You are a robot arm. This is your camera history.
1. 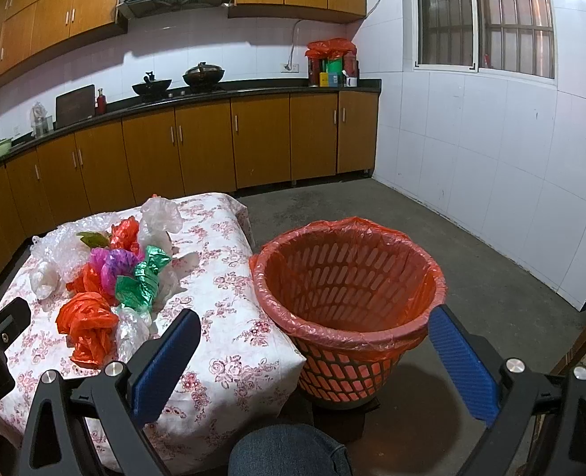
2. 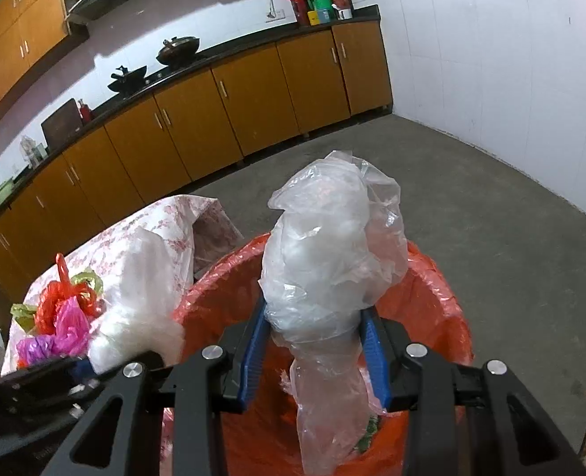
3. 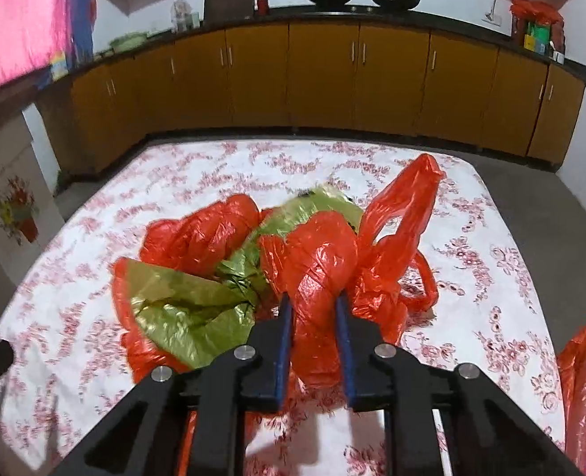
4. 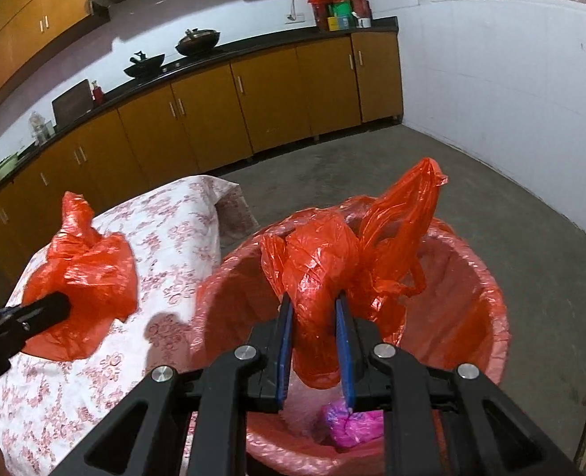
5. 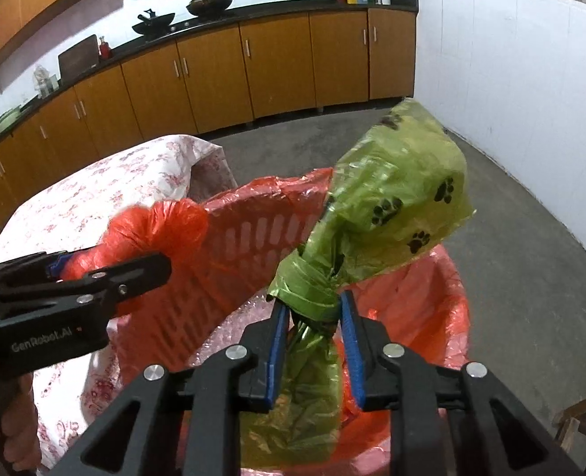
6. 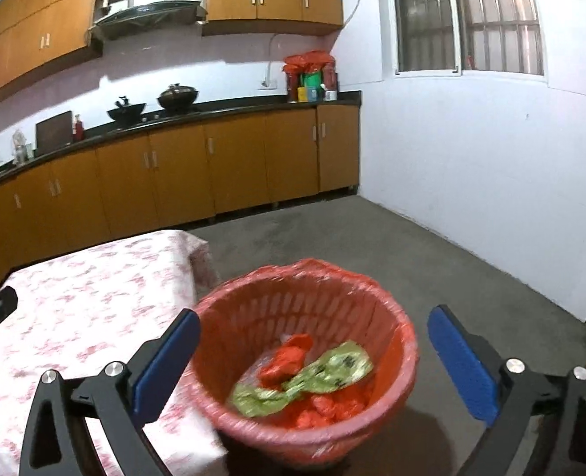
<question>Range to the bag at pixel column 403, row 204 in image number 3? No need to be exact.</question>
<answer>13 centimetres</answer>
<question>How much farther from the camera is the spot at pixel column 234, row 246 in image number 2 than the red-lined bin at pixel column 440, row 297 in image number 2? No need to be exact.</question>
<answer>51 centimetres</answer>
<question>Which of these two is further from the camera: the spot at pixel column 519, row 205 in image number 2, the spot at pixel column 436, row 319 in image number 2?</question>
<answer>The spot at pixel column 519, row 205 in image number 2</answer>
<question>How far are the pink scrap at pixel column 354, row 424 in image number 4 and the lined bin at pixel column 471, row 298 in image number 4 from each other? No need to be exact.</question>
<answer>19 centimetres</answer>
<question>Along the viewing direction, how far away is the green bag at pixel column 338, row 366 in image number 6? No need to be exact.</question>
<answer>34 centimetres</answer>
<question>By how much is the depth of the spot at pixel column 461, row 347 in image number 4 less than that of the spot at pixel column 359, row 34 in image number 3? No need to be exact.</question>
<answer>90 centimetres</answer>
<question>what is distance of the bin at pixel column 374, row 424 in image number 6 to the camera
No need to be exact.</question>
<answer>20 centimetres</answer>
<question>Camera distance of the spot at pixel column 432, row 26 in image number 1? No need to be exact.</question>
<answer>139 centimetres</answer>
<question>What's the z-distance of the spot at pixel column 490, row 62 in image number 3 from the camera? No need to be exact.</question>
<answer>97 centimetres</answer>
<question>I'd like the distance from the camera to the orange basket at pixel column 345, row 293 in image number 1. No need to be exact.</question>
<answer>56 centimetres</answer>
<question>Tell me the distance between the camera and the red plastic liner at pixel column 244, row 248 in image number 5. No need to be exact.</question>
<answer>32 centimetres</answer>
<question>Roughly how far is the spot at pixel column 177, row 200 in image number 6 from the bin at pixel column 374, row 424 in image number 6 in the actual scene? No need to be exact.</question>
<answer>179 centimetres</answer>
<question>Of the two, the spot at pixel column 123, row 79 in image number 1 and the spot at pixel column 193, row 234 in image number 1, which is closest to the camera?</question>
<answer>The spot at pixel column 193, row 234 in image number 1</answer>
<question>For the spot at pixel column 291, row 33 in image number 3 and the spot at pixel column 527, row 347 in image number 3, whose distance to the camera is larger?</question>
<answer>The spot at pixel column 291, row 33 in image number 3</answer>
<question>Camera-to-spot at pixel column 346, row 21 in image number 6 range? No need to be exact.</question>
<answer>171 centimetres</answer>
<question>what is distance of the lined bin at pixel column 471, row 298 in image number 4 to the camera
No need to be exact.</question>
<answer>21 centimetres</answer>
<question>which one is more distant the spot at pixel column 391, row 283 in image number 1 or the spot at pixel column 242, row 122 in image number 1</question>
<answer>The spot at pixel column 242, row 122 in image number 1</answer>
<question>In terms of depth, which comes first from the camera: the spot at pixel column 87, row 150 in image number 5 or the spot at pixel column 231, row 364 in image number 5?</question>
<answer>The spot at pixel column 231, row 364 in image number 5</answer>
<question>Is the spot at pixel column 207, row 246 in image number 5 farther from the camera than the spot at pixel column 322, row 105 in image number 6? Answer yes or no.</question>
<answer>No</answer>
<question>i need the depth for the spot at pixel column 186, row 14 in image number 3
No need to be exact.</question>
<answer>143 centimetres</answer>
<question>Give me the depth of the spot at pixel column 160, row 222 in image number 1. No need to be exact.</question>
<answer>37 centimetres</answer>
